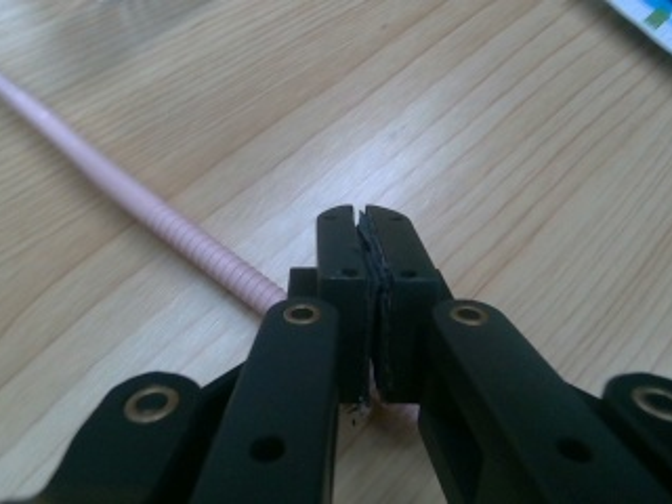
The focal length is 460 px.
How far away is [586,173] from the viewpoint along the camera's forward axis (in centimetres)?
13.7

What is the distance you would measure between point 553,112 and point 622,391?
109 mm

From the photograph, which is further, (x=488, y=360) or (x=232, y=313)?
(x=232, y=313)

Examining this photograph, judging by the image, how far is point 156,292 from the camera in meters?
0.111

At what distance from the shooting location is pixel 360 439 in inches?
4.10

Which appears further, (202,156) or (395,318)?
(202,156)

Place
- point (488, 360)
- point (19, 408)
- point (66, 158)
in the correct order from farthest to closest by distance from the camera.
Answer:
1. point (66, 158)
2. point (19, 408)
3. point (488, 360)

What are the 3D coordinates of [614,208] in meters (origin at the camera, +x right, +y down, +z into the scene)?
(0.081, -0.013, 0.134)

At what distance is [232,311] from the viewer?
0.365ft

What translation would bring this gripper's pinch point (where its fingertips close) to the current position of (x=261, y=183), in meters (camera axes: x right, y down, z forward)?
(-0.024, -0.014, 0.017)

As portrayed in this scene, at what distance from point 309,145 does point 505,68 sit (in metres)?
0.072

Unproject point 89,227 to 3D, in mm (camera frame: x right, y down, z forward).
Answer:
(-63, -6, 115)

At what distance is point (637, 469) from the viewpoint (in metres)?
0.048

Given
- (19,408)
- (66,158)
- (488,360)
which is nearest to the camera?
(488,360)

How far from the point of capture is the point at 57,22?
0.137m

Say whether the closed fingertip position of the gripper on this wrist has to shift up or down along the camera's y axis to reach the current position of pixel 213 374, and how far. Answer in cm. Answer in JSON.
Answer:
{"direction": "down", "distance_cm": 3.3}

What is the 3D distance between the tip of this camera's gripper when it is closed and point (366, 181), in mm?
26

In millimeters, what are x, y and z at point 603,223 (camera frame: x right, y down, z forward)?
(77, -8, 132)

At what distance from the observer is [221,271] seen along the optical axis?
110 millimetres

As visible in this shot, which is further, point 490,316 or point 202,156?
point 202,156

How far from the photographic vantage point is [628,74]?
15.4 centimetres

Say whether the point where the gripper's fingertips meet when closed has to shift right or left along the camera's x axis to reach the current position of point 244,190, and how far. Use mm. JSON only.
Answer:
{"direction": "left", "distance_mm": 28}

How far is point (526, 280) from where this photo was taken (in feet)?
0.402

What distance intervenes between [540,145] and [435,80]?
3.8 cm

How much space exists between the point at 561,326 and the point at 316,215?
0.232ft

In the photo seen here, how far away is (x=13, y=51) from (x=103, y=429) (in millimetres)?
130
